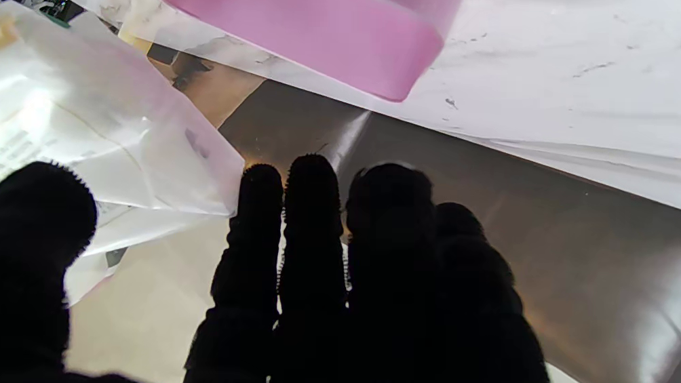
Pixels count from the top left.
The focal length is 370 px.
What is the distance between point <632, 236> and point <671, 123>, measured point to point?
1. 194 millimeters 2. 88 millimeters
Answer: 1
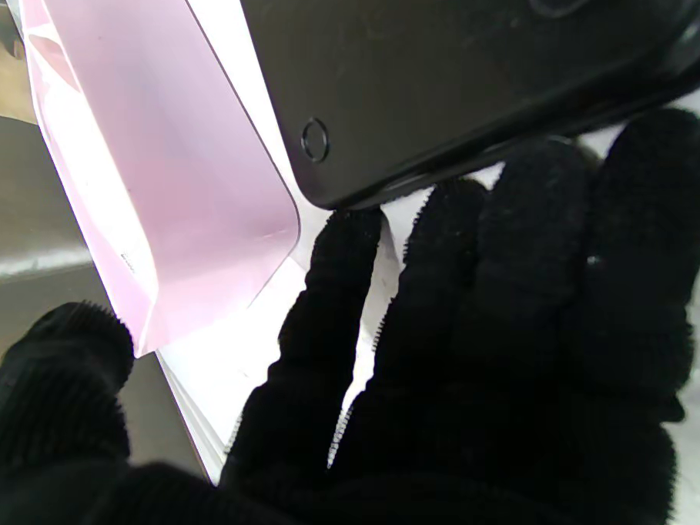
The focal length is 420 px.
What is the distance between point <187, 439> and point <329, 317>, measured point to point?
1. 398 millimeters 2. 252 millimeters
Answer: 1
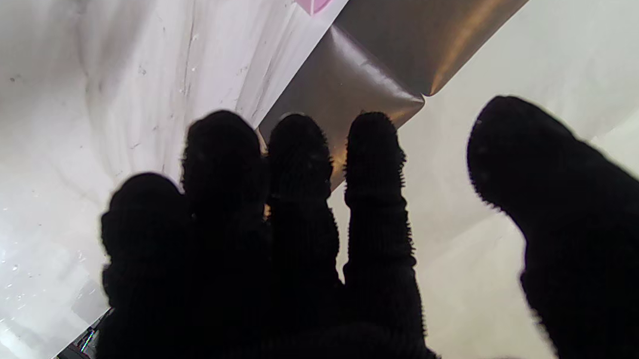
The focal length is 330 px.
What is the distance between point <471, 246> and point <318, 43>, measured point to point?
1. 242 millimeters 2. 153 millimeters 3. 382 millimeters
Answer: 3
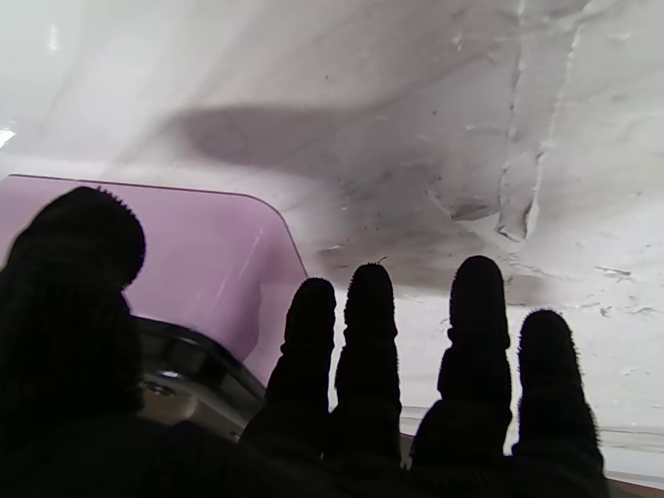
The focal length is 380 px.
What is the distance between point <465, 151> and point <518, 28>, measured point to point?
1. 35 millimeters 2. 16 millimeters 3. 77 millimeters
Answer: 1
